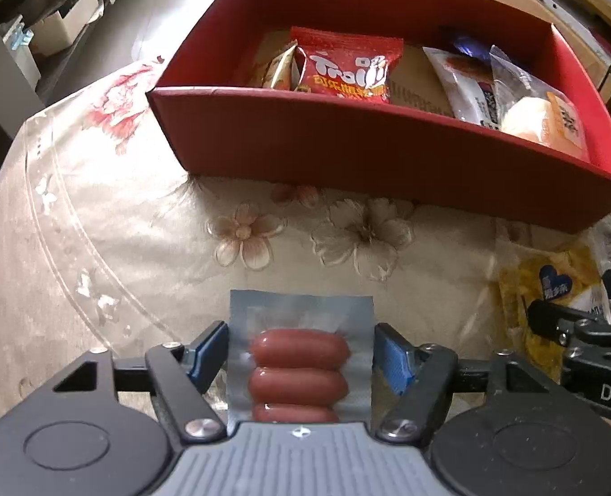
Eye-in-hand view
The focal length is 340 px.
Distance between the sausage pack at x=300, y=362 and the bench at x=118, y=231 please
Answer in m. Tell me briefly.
roughly 0.135 m
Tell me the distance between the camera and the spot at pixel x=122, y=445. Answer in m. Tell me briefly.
Looks like 0.048 m.
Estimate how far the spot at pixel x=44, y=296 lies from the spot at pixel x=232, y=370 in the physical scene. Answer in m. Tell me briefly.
Just about 0.141 m.
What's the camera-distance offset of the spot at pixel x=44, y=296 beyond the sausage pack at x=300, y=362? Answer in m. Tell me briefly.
Estimated 0.030 m.
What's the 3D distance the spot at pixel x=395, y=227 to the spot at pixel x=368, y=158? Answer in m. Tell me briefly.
Approximately 0.046 m.
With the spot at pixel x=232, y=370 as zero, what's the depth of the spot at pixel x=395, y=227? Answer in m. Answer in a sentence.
The spot at pixel x=395, y=227 is 0.049 m farther back.
